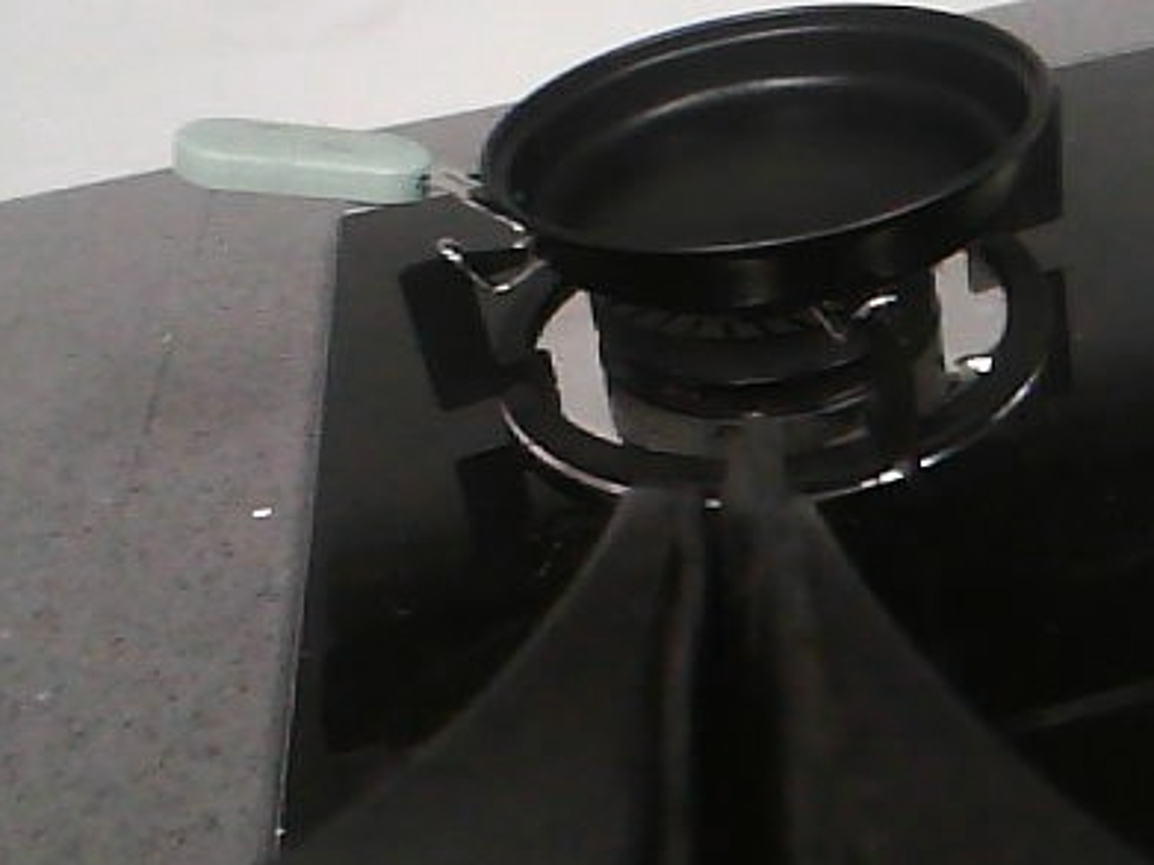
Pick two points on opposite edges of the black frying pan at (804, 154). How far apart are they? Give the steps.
True size ~ 15.2 cm
Edges: (489, 200), (1047, 120)
Size in pixels = sqrt((1047 - 489)**2 + (200 - 120)**2) = 564 px
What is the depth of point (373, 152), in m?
0.39
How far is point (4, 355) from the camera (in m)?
0.55
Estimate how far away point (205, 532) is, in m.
0.43
